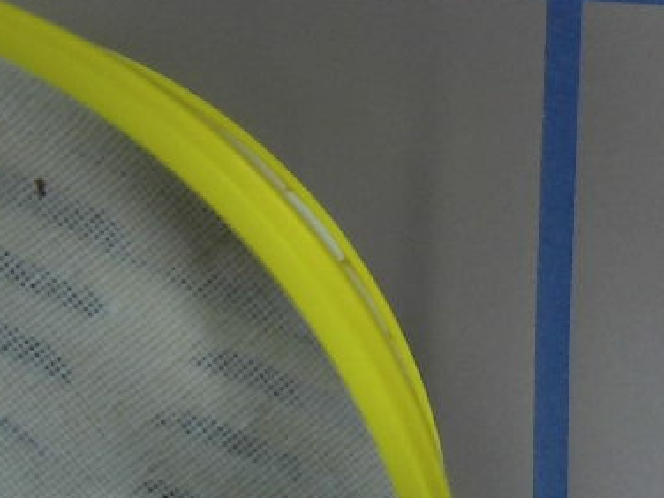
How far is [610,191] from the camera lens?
221mm

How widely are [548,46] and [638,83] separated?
2.7 centimetres

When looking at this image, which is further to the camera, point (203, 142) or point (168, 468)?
point (168, 468)

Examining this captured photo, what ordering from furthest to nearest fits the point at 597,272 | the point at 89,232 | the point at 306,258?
the point at 597,272 > the point at 89,232 > the point at 306,258

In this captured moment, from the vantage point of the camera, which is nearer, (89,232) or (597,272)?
(89,232)

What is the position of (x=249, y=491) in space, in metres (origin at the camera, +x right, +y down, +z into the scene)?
(-0.016, 0.047, 0.156)

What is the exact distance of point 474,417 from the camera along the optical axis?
0.723 feet

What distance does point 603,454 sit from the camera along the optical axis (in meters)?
0.22

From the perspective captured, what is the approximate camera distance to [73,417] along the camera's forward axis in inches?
6.37

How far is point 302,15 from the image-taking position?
220 mm

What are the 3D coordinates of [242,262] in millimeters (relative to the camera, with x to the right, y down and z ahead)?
(-16, 2, 149)

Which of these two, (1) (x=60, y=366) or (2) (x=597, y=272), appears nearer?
(1) (x=60, y=366)

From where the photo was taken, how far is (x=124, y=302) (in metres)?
0.16

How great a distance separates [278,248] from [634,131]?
0.14 metres

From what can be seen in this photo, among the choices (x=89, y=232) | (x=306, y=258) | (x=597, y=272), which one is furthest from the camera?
(x=597, y=272)

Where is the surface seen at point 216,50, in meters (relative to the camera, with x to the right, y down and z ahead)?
(-0.030, -0.052, 0.220)

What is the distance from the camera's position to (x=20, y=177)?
15.1 cm

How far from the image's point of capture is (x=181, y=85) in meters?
0.22

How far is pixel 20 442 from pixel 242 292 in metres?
0.06

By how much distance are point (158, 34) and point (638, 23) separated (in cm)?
13.0

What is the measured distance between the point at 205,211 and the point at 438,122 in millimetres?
92

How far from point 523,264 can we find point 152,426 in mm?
110

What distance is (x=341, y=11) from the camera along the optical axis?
0.723 feet
